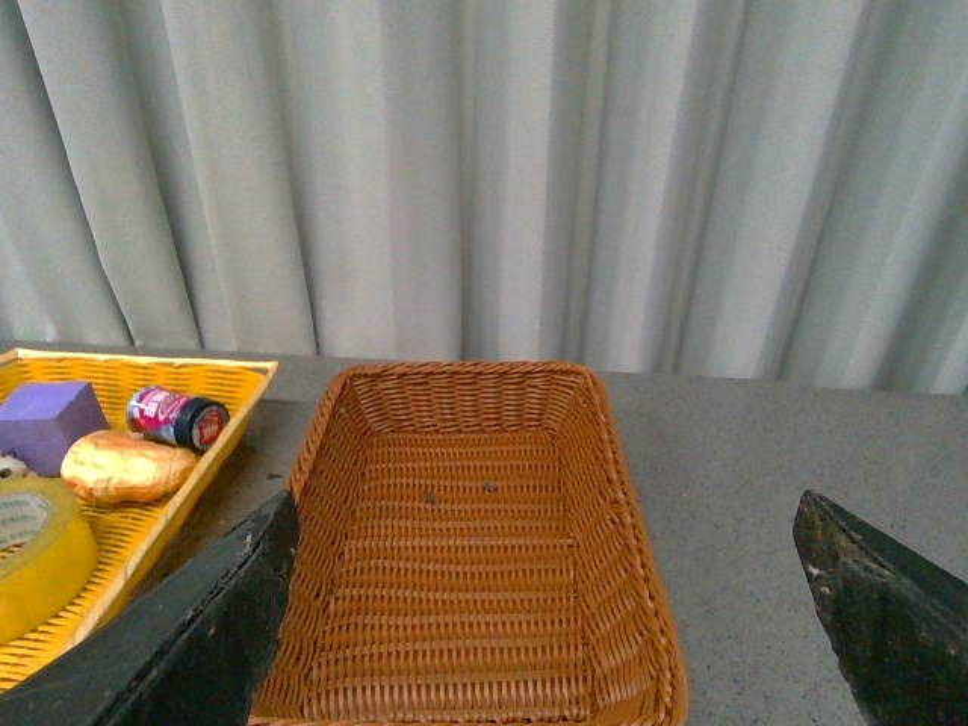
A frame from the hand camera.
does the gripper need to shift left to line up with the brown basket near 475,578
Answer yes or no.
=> Yes
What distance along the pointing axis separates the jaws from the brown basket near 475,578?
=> It's 21.2cm.
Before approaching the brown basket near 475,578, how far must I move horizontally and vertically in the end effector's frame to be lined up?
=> It's 1.5cm left and 26.3cm down.
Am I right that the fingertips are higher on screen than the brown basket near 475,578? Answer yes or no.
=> Yes.
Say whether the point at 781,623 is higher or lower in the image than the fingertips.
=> In the image, the point at 781,623 appears lower than the fingertips.
